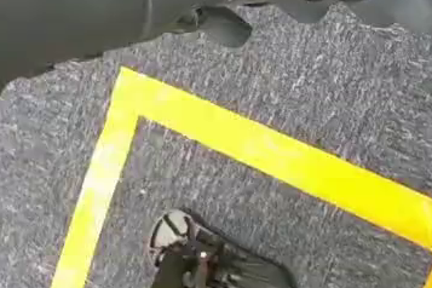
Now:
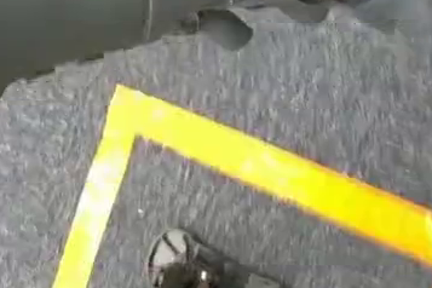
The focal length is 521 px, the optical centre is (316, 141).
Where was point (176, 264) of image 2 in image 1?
[176, 244]
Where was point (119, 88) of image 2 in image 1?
[123, 71]
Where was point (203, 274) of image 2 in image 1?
[203, 254]
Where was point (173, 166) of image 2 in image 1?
[175, 148]
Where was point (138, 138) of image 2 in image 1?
[142, 120]
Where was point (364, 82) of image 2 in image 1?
[365, 69]
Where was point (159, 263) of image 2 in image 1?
[160, 243]
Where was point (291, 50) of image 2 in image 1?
[293, 36]
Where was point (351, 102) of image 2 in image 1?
[352, 88]
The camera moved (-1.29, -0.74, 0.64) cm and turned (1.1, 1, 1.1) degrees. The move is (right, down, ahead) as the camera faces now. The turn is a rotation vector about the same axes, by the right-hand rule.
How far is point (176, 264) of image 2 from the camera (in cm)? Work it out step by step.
In image 1: (176, 244)
Lens distortion: small
With the camera's turn undone = (176, 244) rotated by (-1.1, -1, -1.1) degrees = (168, 258)
Shift in x = 168 - 176 = -8 px, too small to triangulate
Estimated depth ~ 70.3 cm
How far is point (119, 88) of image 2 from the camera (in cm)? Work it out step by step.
In image 1: (123, 71)
Lens distortion: small
With the camera's turn undone = (123, 71) rotated by (-1.1, -1, -1.1) degrees = (112, 85)
Shift in x = 112 - 119 = -7 px, too small to triangulate
Estimated depth ~ 79.9 cm
